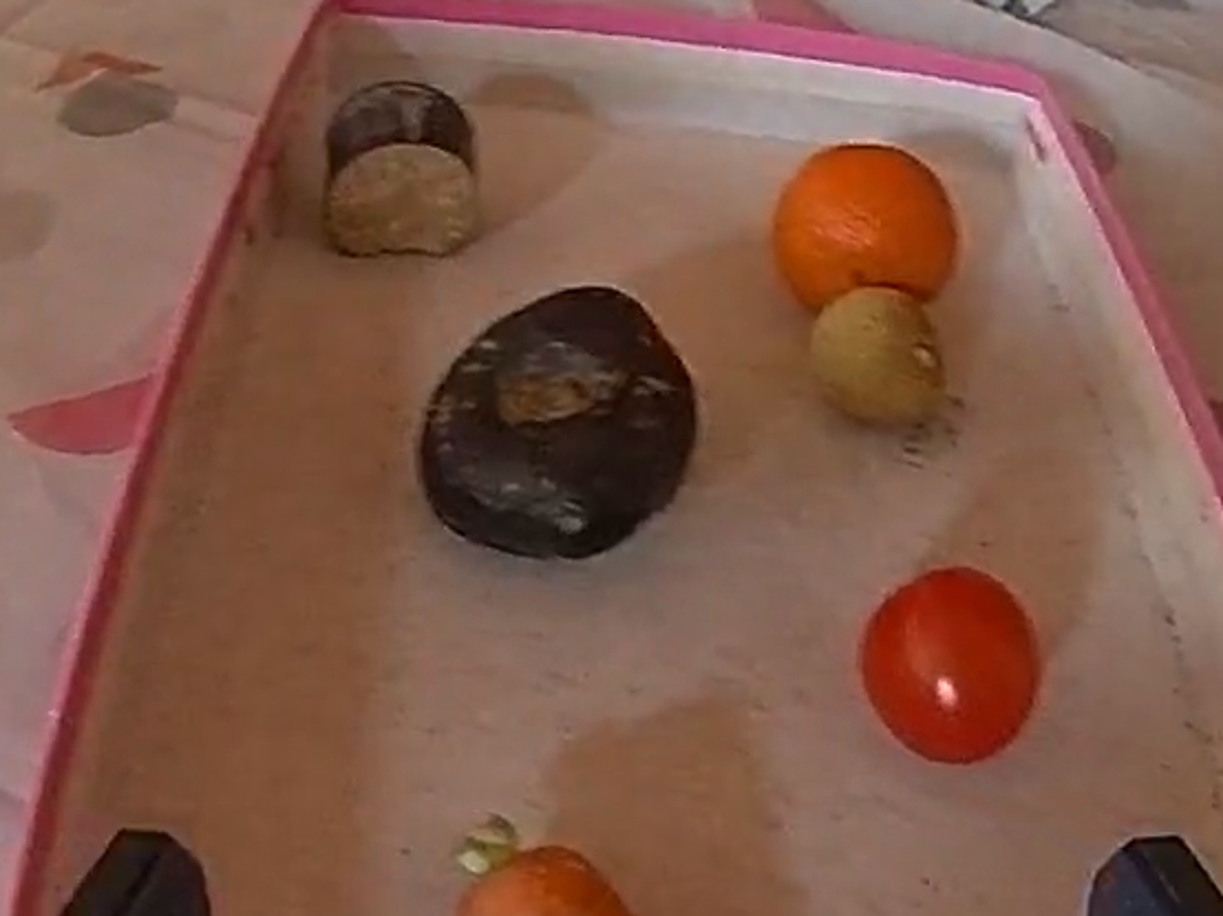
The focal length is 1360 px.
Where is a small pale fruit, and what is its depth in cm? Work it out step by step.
Pixel: (877, 349)
Opposite edges: (877, 288), (877, 429)
Apparent size = 429 - 288 = 141 px
Physical size ≈ 2.7 cm
Depth = focal length · physical size / apparent size = 1360 · 2.7 / 141 = 26.0 cm
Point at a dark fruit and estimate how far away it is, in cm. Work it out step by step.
Pixel: (559, 422)
Opposite edges: (442, 524), (670, 342)
Apparent size = √((670 - 442)² + (524 - 342)²) = 292 px
Physical size ≈ 4.9 cm
Depth = focal length · physical size / apparent size = 1360 · 4.9 / 292 = 22.8 cm
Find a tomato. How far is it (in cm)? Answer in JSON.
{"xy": [948, 667], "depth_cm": 20.2}
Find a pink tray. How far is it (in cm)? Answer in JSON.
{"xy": [1153, 488], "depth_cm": 25.9}
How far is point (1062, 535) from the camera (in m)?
0.256
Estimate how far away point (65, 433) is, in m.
0.242
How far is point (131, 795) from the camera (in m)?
0.189
